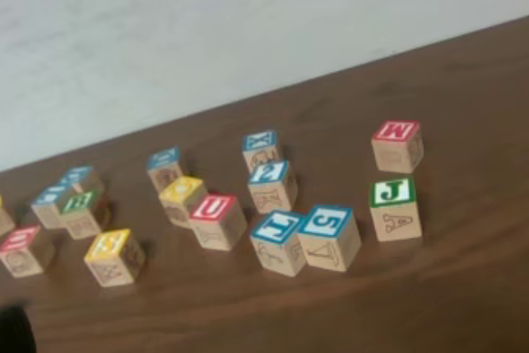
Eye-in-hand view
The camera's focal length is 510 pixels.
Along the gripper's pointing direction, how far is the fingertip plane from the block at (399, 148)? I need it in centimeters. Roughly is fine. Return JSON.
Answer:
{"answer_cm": 30}
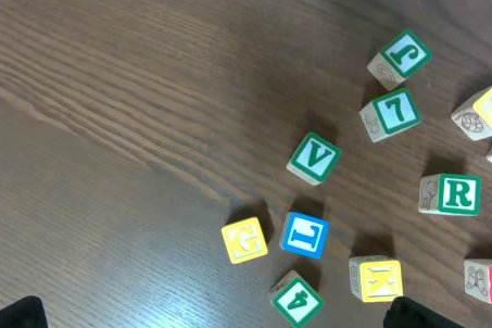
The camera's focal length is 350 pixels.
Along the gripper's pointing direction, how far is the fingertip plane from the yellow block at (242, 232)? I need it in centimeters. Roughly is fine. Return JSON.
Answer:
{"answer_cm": 16}
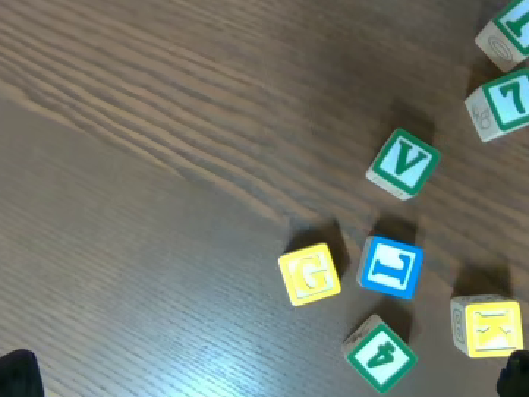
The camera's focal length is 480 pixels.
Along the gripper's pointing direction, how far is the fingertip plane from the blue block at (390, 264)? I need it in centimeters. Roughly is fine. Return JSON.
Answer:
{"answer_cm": 16}
